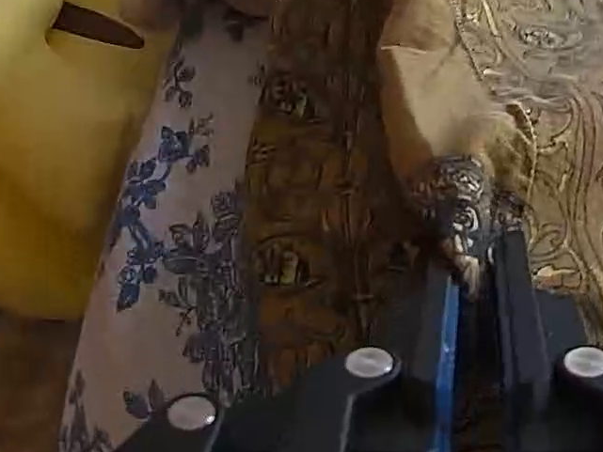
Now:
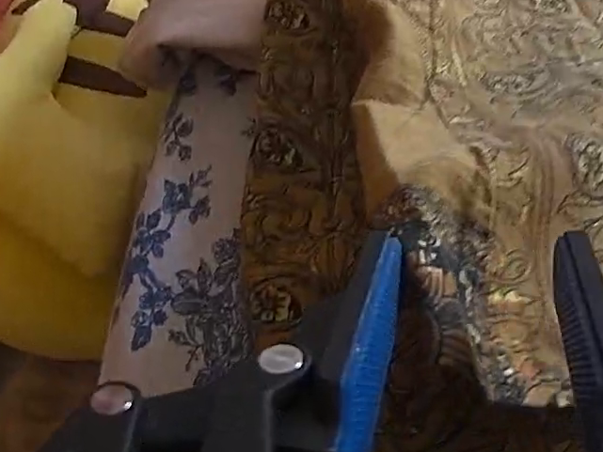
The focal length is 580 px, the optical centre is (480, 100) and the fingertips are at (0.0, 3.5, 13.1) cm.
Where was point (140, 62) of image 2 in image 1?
[143, 3]
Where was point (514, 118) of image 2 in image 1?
[551, 73]
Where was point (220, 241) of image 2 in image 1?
[220, 195]
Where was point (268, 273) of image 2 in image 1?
[274, 231]
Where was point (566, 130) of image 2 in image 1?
out of view
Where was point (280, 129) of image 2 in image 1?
[293, 76]
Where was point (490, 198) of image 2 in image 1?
[530, 167]
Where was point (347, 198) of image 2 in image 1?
[363, 154]
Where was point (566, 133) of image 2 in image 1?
out of view
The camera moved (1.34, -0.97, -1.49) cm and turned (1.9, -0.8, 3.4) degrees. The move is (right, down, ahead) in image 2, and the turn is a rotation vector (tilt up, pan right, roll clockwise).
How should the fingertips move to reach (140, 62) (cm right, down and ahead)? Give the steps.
Match in image 1: (143, 3)
Lens distortion: too large to triangulate
Depth: about 24.5 cm
Right of the camera: about -16.4 cm
Down from the camera: about -1.9 cm
Offset = (right, down, depth) - fingertips = (-16.4, -1.9, 24.5) - (0.0, 3.5, 13.1) = (-16.4, -5.4, 11.4) cm
Would closing now pinch that exact spot? no
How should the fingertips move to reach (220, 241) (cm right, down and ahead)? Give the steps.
Match in image 1: (220, 195)
Lens distortion: too large to triangulate
Depth: about 19.6 cm
Right of the camera: about -9.7 cm
Down from the camera: about 5.3 cm
Offset = (right, down, depth) - fingertips = (-9.7, 5.3, 19.6) - (0.0, 3.5, 13.1) = (-9.7, 1.8, 6.5) cm
Would closing now pinch that exact spot? no
